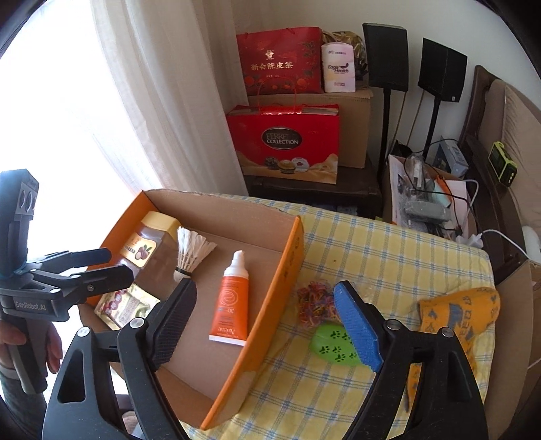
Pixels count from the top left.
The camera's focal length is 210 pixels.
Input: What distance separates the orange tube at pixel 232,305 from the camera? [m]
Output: 0.244 meters.
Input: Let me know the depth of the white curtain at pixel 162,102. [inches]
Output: 12.8 inches.
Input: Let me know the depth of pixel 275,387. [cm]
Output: 19.2 centimeters.
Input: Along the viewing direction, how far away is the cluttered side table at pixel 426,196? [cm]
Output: 47.0 centimeters.
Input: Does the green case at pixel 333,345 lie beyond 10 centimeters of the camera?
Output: Yes.
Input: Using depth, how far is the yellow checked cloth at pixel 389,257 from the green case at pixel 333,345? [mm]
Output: 157 millimeters.
